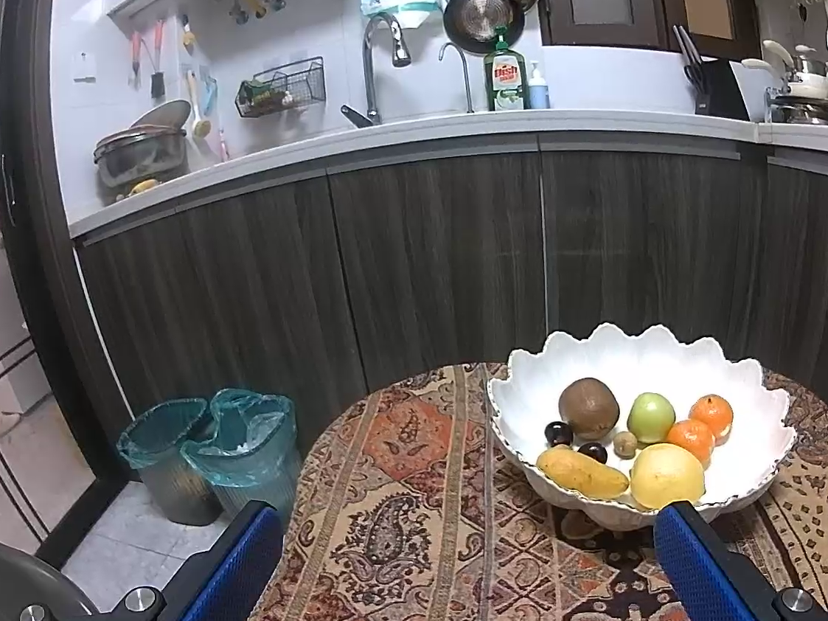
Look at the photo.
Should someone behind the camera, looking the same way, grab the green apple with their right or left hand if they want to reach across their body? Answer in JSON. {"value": "left"}
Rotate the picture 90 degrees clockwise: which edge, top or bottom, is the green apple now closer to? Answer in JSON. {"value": "bottom"}
